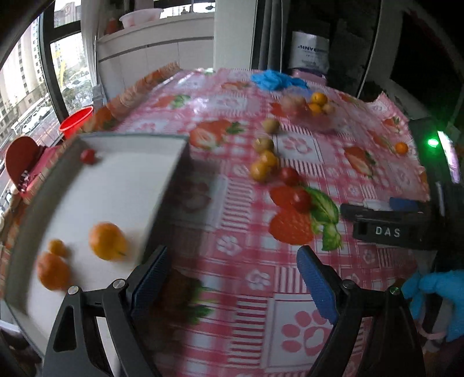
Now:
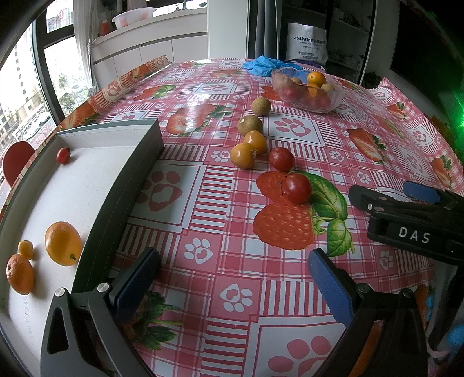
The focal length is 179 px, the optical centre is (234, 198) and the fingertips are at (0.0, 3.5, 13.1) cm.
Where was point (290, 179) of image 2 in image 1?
[295, 193]
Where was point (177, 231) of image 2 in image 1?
[210, 230]
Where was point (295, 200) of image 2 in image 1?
[299, 209]
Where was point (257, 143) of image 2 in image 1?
[270, 162]
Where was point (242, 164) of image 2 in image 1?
[259, 179]
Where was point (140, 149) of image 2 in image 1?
[177, 163]
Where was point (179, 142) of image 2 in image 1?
[203, 155]
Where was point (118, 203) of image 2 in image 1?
[160, 208]
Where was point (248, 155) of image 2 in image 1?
[264, 173]
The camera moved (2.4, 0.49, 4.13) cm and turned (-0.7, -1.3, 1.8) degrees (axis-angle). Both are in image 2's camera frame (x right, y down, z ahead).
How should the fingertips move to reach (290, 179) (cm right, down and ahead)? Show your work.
In image 1: (295, 193)
Lens distortion: too large to triangulate
Depth by eye: about 13.1 cm
Right of the camera: about 4.3 cm
Down from the camera: about -1.5 cm
From the fingertips = (right, down, depth) - fingertips = (4.3, -1.5, 13.1) - (0.0, 3.5, 13.1) = (4.3, -5.0, 0.0) cm
Between the fingers? no
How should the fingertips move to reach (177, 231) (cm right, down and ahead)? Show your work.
In image 1: (210, 230)
Lens distortion: too large to triangulate
Depth by eye: about 12.4 cm
Right of the camera: about -4.1 cm
Down from the camera: about 2.4 cm
From the fingertips = (right, down, depth) - fingertips = (-4.1, 2.4, 12.4) - (0.0, 3.5, 13.1) = (-4.1, -1.1, -0.7) cm
Between the fingers? maybe
